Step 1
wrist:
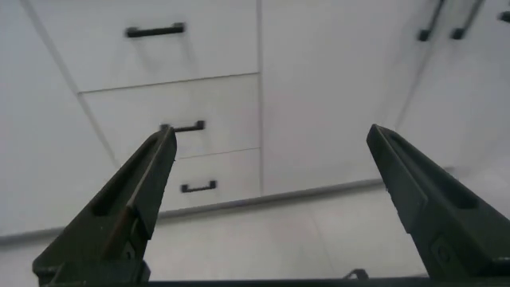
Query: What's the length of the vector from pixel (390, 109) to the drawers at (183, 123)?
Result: Around 532 millimeters, point to point.
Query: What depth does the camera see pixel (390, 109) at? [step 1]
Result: It's 685 millimeters away.
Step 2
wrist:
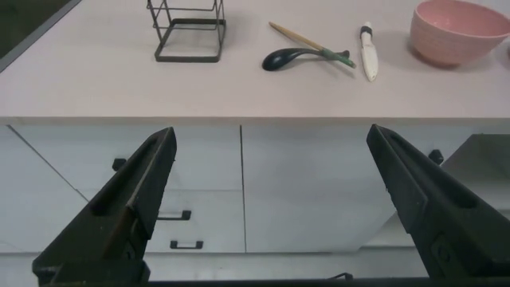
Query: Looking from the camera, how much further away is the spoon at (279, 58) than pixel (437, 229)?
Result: The spoon at (279, 58) sits 349 millimeters further back.
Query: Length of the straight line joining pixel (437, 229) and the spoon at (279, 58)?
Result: Looks like 390 millimeters.
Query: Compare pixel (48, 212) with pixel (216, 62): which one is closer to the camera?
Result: It's pixel (216, 62).
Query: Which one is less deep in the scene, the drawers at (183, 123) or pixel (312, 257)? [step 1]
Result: The drawers at (183, 123) is closer.
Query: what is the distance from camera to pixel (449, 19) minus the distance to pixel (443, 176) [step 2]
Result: The gap is 403 millimeters.
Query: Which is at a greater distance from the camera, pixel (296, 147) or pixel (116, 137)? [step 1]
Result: Pixel (296, 147) is deeper.
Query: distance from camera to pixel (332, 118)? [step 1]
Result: I'd estimate 671 millimeters.
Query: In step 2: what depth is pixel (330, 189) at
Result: Depth: 566 millimeters.
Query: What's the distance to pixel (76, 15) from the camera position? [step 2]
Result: 557 millimeters from the camera.
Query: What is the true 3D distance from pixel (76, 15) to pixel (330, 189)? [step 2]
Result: About 666 millimeters apart.
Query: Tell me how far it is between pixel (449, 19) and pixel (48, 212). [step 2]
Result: Roughly 964 millimeters.
